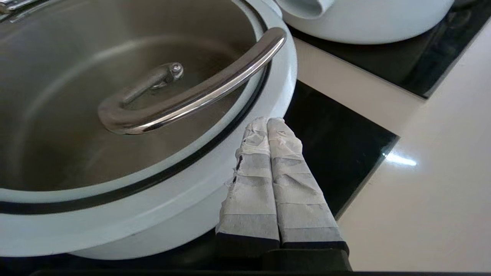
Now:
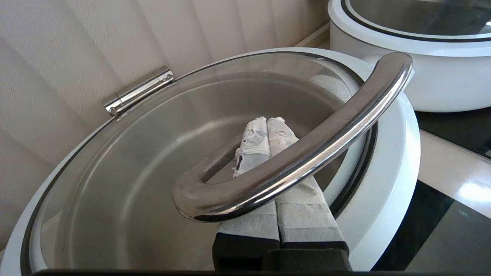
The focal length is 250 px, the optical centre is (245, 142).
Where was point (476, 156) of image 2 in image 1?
[382, 83]
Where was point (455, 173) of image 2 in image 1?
[364, 96]
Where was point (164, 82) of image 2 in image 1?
out of view
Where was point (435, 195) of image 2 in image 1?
[345, 114]
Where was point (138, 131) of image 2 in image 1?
[36, 32]
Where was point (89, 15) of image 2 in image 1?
out of view
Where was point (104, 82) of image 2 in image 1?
out of view
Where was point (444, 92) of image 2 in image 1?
[362, 22]
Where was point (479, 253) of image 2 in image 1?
[371, 156]
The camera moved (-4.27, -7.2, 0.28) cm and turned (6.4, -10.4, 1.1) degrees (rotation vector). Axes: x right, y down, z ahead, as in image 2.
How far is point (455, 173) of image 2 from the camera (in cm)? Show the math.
Same point in image 1: (364, 96)
Lens distortion: small
Corrected for the turn = (364, 96) rotated by (-6.4, 10.4, -1.1) degrees = (422, 118)
Parallax in y = 118 - 173 = -55 px
Pixels from centre = 118 - 142 = -24 px
Depth = (focal length × move down - pixels from centre × move ahead) / parallax = (250 × (-7.2) - (-24) × 0.28) / (-55) = (-1800 - (-6.72)) / (-55) = -1793.28 / (-55) = 32.6 cm
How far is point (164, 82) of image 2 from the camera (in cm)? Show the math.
Same point in image 1: out of view, so can't triangulate
Depth by eye ≈ 37.9 cm
